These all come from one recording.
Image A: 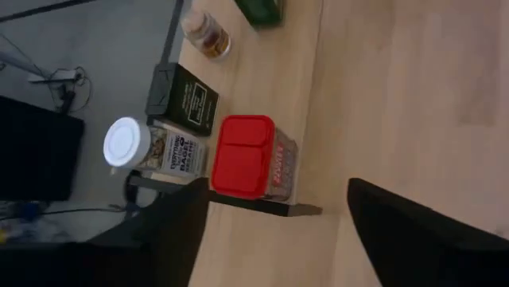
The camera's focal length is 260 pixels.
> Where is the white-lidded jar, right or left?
left
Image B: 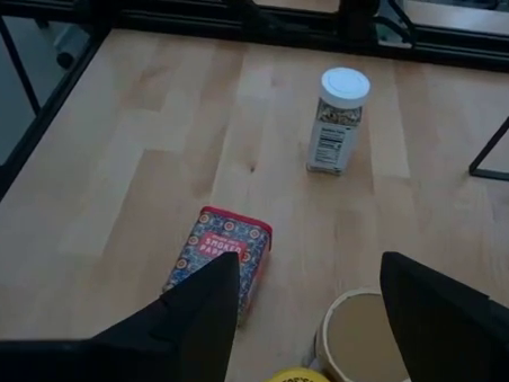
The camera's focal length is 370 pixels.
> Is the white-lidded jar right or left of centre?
right
